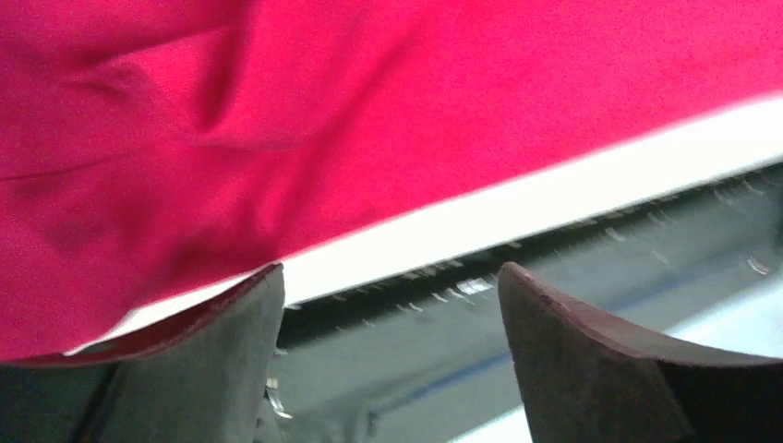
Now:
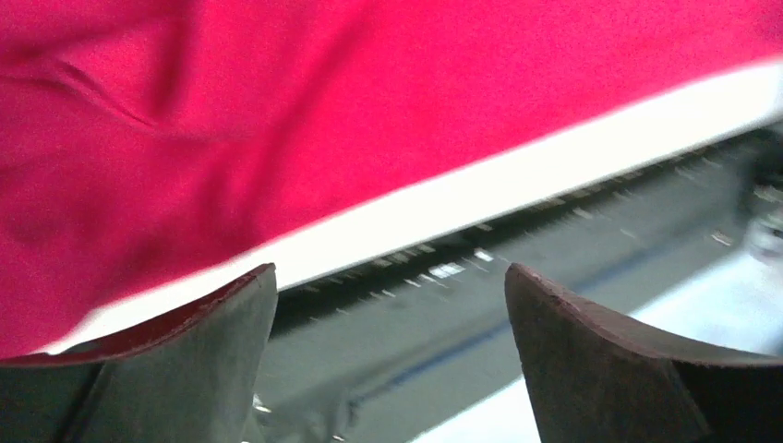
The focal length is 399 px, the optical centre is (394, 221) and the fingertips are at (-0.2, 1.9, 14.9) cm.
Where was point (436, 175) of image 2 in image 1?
[472, 191]
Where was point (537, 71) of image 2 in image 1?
[583, 90]
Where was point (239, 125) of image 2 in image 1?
[283, 135]
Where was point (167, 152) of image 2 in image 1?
[212, 159]
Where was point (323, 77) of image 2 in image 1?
[367, 91]
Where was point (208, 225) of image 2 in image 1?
[245, 232]
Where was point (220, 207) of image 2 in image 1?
[258, 214]
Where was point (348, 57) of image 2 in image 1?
[394, 71]
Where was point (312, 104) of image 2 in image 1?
[354, 118]
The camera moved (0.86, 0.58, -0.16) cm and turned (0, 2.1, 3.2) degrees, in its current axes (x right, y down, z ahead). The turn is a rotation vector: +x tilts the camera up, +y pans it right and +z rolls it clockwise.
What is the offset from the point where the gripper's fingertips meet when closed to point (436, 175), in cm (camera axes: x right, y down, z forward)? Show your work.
Match in image 1: (472, 191)
Lens distortion: small
With the camera's turn undone = (472, 191) rotated by (0, -2.1, -3.2) degrees = (455, 187)
Shift in x = 455 - 436 = 19 px
Pixels from centre = 455 - 394 = 61 px
Depth = (focal length · move right - pixels from centre · move ahead) / shift = (399 · 0.86 - 61 · (-0.16)) / 19 = (343.14 - (-9.76)) / 19 = 352.9 / 19 = 18.6 cm
Right of the camera = (x - centre x) · depth / focal length = (436 - 394) · 18.6 / 399 = 2.0 cm
Down from the camera = (y - centre y) · depth / focal length = (175 - 221) · 18.6 / 399 = -2.1 cm
From the fingertips = (right, down, depth) - fingertips = (2.0, -2.1, 18.6) - (-0.2, 1.9, 14.9) = (2.2, -4.0, 3.7) cm
Would closing now pinch that exact spot? no
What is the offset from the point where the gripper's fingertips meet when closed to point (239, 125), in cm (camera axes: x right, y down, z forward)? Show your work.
Match in image 1: (283, 135)
Lens distortion: small
With the camera's turn undone = (283, 135) rotated by (0, -2.1, -3.2) degrees = (262, 141)
Shift in x = 262 - 239 = 23 px
Pixels from centre = 262 - 394 = -132 px
Depth = (focal length · move right - pixels from centre · move ahead) / shift = (399 · 0.86 - (-132) · (-0.16)) / 23 = (343.14 - 21.12) / 23 = 322.02 / 23 = 14.0 cm
Right of the camera = (x - centre x) · depth / focal length = (239 - 394) · 14.0 / 399 = -5.4 cm
Down from the camera = (y - centre y) · depth / focal length = (125 - 221) · 14.0 / 399 = -3.4 cm
From the fingertips = (right, down, depth) - fingertips = (-5.4, -3.4, 14.0) - (-0.2, 1.9, 14.9) = (-5.2, -5.3, -0.9) cm
Would closing now pinch that exact spot? no
